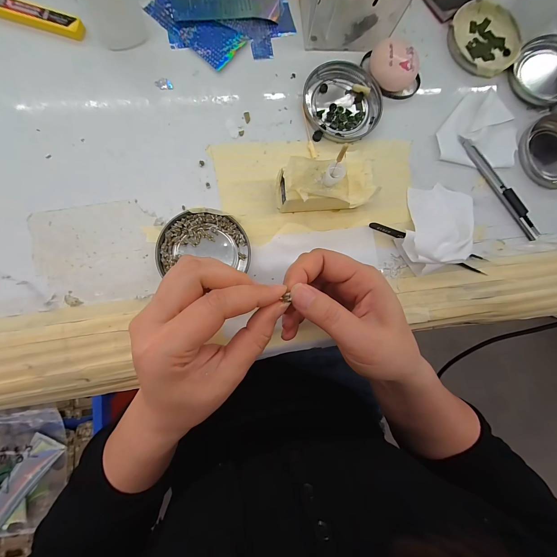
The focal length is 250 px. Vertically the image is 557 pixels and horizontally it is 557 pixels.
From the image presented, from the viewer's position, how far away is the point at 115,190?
0.23 m

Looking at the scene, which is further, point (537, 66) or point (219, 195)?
point (537, 66)

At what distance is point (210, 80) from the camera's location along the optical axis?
0.24 meters

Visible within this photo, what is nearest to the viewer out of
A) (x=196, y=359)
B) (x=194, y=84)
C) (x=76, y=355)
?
(x=196, y=359)

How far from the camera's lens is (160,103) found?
0.24 meters

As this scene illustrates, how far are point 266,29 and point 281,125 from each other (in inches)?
3.88

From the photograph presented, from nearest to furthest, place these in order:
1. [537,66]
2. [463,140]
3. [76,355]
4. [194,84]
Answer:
[76,355] < [194,84] < [463,140] < [537,66]

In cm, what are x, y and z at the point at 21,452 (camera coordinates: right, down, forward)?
(-44.3, 29.9, 43.0)

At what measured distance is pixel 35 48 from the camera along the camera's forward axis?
0.23 m

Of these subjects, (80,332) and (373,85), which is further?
(373,85)

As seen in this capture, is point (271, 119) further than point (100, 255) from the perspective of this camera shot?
Yes

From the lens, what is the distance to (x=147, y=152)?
0.762 ft

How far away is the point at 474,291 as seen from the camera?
10.15 inches

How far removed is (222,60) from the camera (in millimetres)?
242

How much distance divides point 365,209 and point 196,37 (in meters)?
0.23

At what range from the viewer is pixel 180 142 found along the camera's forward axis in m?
0.23

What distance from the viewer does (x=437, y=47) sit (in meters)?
0.27

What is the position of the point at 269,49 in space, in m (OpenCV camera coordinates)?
(-0.009, -0.229, 0.250)

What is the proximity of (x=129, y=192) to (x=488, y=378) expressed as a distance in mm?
1707

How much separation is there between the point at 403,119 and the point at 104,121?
0.29m

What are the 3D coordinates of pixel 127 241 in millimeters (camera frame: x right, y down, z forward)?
(-136, -33, 224)

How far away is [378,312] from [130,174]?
0.24 metres

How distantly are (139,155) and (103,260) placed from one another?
0.336 feet
